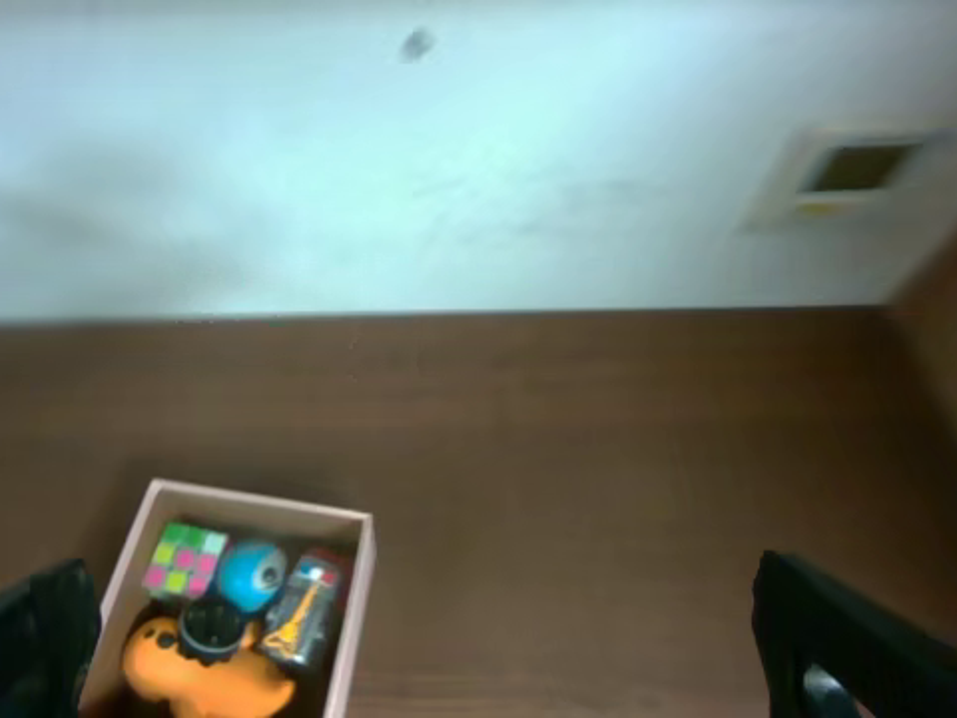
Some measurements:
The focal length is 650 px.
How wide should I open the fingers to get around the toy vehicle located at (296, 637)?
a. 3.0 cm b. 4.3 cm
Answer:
b
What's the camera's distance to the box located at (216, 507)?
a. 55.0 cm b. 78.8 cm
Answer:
a
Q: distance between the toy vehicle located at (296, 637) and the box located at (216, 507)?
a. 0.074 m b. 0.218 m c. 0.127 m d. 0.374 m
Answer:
c
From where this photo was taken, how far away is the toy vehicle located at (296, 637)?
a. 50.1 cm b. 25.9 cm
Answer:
a
